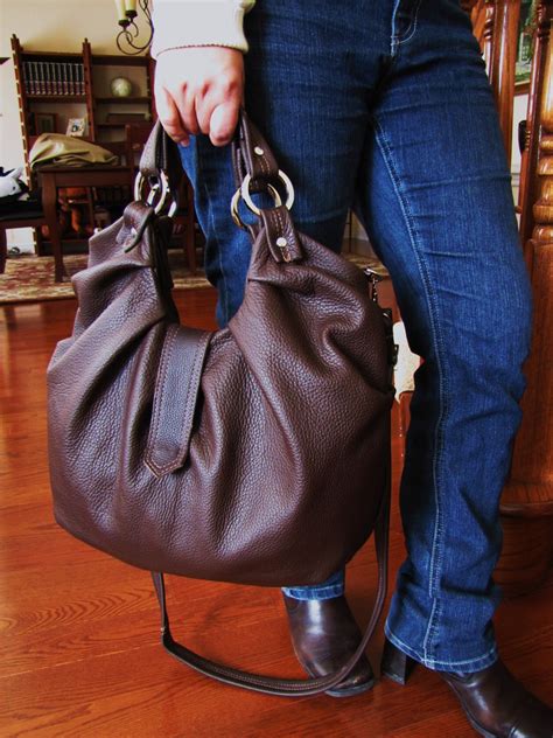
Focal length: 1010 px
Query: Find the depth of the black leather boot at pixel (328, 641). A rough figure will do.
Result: 1.22 meters or so.
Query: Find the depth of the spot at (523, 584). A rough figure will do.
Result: 1.39 meters or so.
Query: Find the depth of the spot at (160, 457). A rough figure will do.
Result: 0.97 meters or so.
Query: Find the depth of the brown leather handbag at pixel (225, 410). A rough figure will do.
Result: 0.96 meters or so.
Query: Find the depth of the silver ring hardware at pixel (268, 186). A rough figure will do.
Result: 0.96 meters or so.
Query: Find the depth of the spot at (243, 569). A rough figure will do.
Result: 0.98 meters or so.
